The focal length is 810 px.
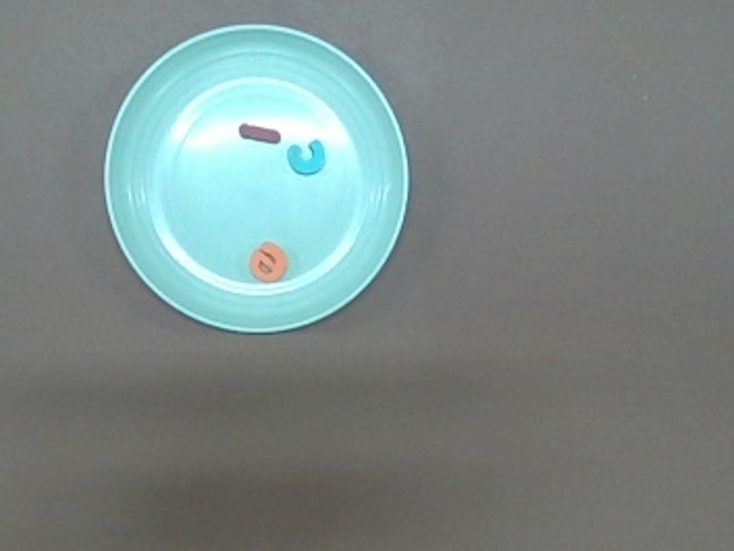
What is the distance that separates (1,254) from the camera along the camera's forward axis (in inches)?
20.96

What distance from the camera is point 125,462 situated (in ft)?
1.818

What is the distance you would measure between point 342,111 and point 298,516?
28.7 cm

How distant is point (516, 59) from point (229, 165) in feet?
0.676

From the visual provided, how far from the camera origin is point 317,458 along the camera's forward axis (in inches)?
22.46

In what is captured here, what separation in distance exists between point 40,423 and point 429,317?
0.931 ft

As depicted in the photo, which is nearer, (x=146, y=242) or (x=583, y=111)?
(x=146, y=242)

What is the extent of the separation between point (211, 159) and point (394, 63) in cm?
13.8

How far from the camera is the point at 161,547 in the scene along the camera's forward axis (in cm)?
56.2

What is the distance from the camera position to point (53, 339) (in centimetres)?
54.1

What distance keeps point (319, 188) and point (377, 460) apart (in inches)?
7.79

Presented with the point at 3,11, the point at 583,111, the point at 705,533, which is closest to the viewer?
the point at 3,11

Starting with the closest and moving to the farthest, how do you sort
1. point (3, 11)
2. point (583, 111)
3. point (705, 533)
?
point (3, 11)
point (583, 111)
point (705, 533)

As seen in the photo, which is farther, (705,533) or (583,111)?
(705,533)

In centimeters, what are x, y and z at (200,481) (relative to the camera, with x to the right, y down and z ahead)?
(-12.0, 14.8, 56.2)

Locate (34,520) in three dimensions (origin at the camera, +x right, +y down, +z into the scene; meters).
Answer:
(-0.239, 0.176, 0.549)

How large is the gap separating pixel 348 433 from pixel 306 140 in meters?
0.207

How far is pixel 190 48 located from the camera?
1.688 feet

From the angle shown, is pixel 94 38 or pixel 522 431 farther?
pixel 522 431

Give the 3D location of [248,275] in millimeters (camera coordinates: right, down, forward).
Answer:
(-82, 0, 549)

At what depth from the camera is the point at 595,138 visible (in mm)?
574

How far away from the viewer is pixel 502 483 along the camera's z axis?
1.931 feet

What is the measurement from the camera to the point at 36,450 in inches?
21.49
